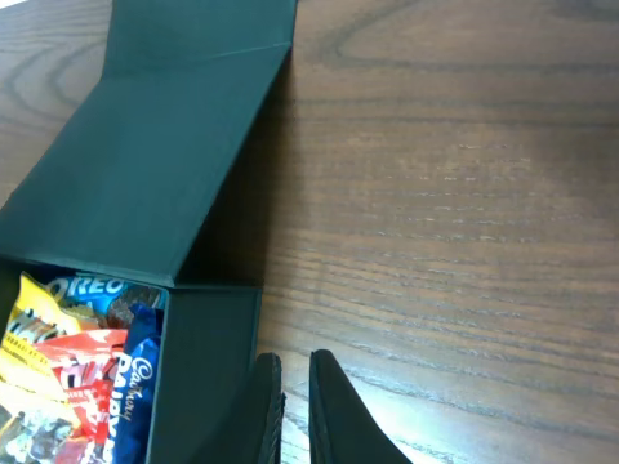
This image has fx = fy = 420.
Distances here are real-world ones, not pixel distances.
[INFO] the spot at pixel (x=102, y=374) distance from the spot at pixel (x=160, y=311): 58 mm.
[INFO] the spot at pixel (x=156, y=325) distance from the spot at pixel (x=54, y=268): 139 mm.
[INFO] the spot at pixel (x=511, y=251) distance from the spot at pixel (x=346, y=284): 89 mm.
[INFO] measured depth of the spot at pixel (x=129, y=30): 362 mm.
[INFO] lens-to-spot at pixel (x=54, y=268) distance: 311 mm.
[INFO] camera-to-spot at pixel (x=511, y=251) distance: 211 mm.
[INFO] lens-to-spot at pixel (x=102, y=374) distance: 246 mm.
